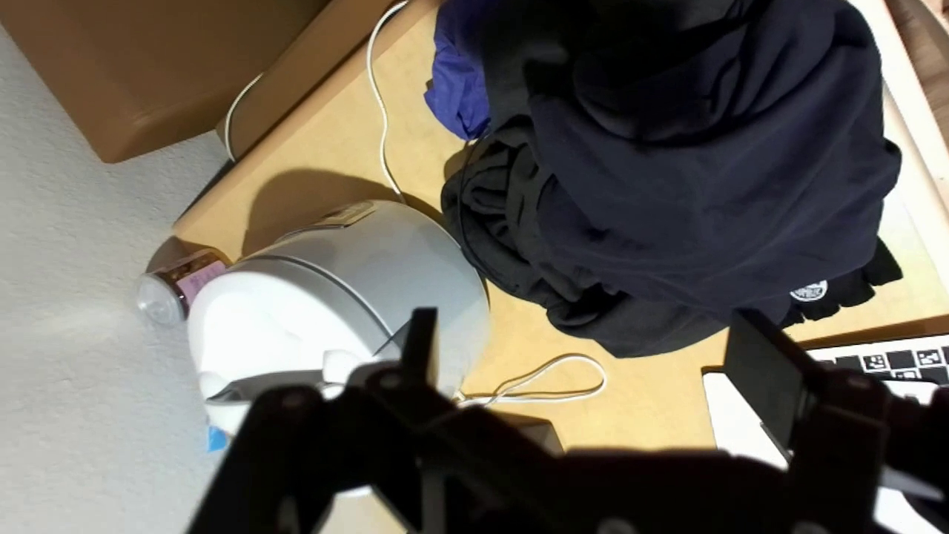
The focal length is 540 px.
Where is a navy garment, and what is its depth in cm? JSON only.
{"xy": [716, 153], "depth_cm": 31.8}
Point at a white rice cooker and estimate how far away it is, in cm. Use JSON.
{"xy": [311, 302], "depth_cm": 46.1}
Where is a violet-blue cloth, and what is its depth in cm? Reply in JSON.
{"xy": [456, 97], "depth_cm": 54.0}
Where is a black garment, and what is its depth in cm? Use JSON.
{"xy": [637, 327], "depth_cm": 46.0}
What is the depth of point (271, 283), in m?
0.469
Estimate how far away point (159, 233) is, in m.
0.858
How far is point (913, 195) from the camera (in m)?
0.455
